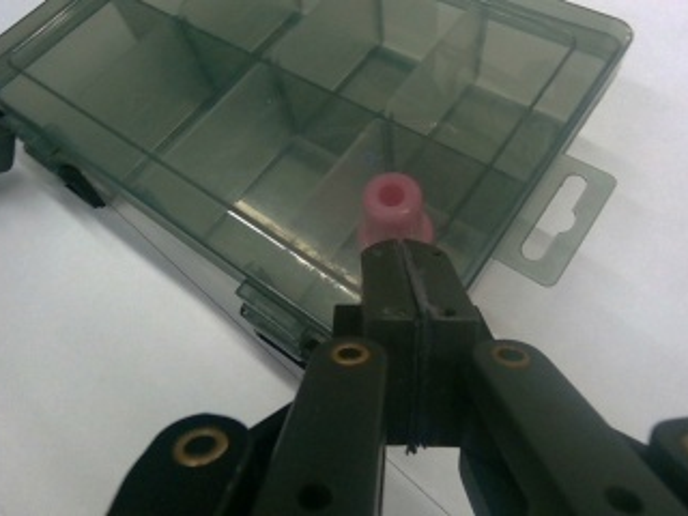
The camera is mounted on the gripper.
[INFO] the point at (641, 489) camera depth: 4.7 centimeters
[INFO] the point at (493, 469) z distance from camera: 6.5 centimeters
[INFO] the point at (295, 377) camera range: 15.8 centimeters
